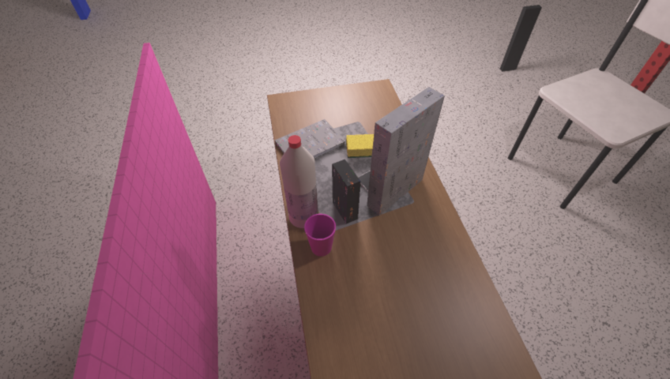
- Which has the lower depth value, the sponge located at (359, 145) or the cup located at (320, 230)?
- The cup.
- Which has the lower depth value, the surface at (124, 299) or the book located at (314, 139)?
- The surface at (124, 299).
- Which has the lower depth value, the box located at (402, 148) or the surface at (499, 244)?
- The box located at (402, 148).
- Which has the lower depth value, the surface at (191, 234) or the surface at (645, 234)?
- The surface at (191, 234).
